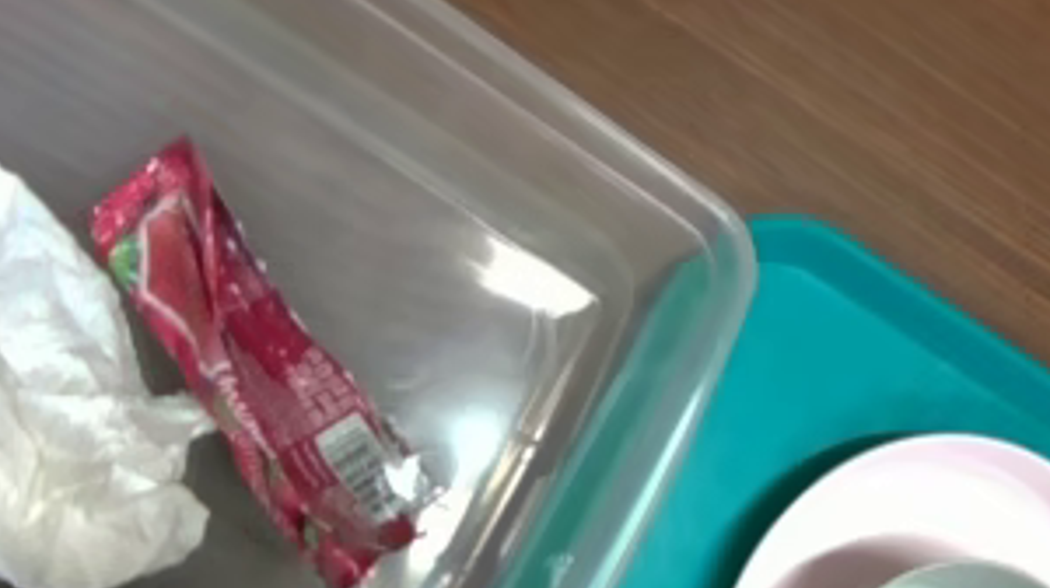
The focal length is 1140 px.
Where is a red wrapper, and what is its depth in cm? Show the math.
Location: (327, 463)
Edge pixels: (127, 186), (388, 550)
Size in pixels = √((388 - 127)² + (550 - 186)²) = 448 px
Real size ≈ 12.7 cm
Distance = focal length · real size / size in pixels = 1140 · 12.7 / 448 = 32.3 cm
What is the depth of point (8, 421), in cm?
29.2
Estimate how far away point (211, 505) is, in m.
0.34
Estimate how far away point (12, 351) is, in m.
0.30
